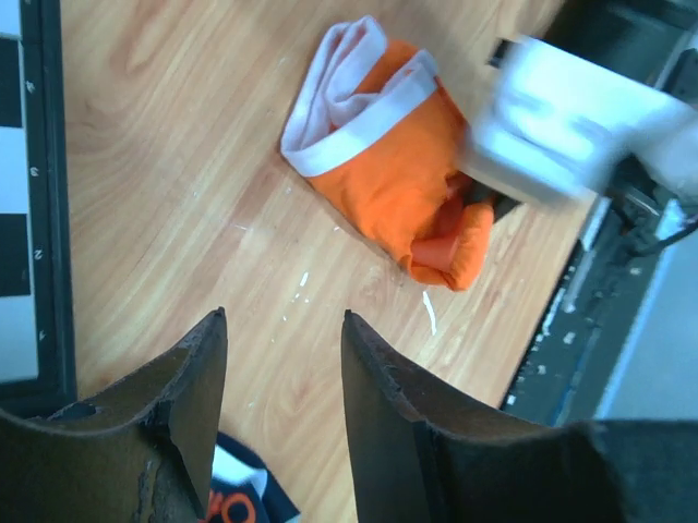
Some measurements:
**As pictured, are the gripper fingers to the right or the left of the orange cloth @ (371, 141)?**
Left.

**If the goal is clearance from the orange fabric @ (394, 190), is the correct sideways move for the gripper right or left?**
Left.

